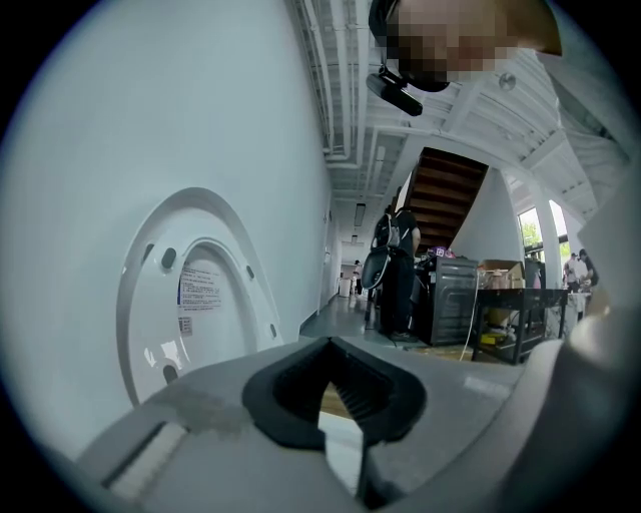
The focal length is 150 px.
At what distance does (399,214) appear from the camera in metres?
1.373

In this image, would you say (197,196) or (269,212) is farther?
(269,212)

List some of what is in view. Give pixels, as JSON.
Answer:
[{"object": "upright lid", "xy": [150, 301]}]

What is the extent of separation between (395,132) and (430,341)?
2.248m

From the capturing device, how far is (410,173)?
6.614 feet

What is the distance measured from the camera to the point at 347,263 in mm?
3728

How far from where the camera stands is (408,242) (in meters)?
1.272

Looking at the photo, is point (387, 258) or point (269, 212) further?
point (387, 258)

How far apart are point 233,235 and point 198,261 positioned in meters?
0.147

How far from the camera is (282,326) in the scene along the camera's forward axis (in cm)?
96.5

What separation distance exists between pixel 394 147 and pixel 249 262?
2433 millimetres

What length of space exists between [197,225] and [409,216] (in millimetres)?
1563

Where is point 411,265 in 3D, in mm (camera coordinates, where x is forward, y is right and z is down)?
(1254, 782, 47)

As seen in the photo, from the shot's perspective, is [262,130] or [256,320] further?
[262,130]

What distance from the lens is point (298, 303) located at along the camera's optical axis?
128.8 centimetres

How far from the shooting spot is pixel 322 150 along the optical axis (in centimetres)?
165.9

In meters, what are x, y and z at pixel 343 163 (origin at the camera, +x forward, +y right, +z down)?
(1.943, 0.267, -1.378)

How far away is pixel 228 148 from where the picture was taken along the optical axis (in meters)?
0.389
